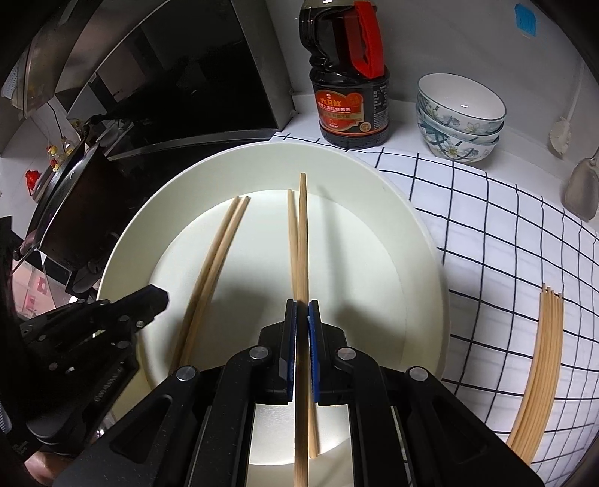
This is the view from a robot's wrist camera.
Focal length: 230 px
Is it the case that the surface at (x=469, y=324) is closer to the camera than the surface at (x=235, y=213)?
=> Yes.
Along the viewing direction, how far away is the surface at (x=289, y=279)? No need to be exact.
=> 189 mm.
For this image, determine the depth of the surface at (x=389, y=271). No need to be exact.
=> 172 mm.
So how far is the surface at (x=289, y=279) from the surface at (x=235, y=213)? No need to be exact.
=> 97 mm.
Estimate the distance from the camera to the surface at (x=254, y=224). No need to be exact.
=> 221 mm.
So how far away from us is the surface at (x=315, y=142) in this picture? No need to be exact.
=> 297 mm.
Tell me how far it is between the surface at (x=209, y=105) and the surface at (x=389, y=271). No need to be exact.
=> 378 mm.
How much distance lies between the surface at (x=315, y=142) and the surface at (x=469, y=324), point to point? No need to be exact.
=> 291 mm.
